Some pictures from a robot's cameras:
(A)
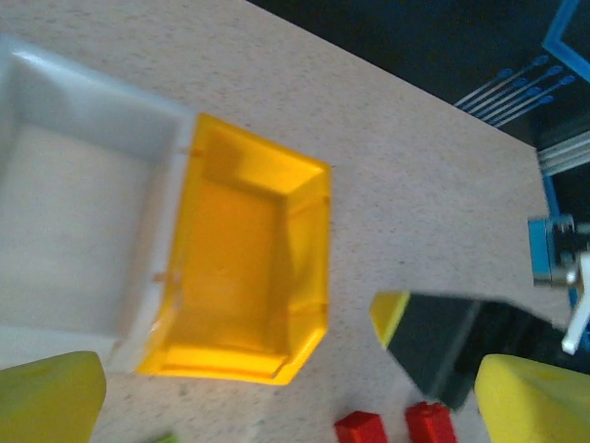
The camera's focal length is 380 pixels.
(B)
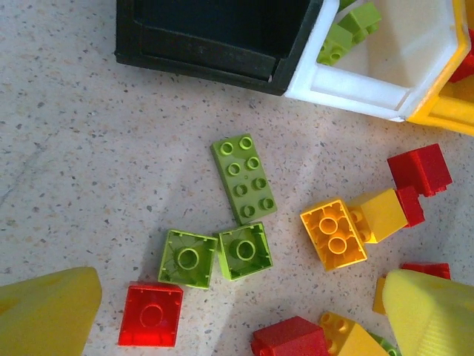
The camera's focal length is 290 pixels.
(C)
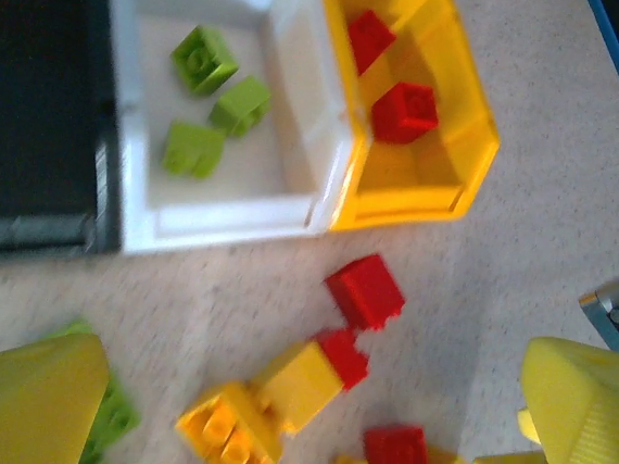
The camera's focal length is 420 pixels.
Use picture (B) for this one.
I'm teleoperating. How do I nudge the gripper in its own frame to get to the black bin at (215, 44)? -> To land the fingertips on the black bin at (215, 44), translate the gripper 1.8 centimeters left, 6.5 centimeters up and 14.0 centimeters forward.
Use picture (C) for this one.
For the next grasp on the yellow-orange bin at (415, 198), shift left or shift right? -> Aligning the TCP with the yellow-orange bin at (415, 198) requires a shift to the right.
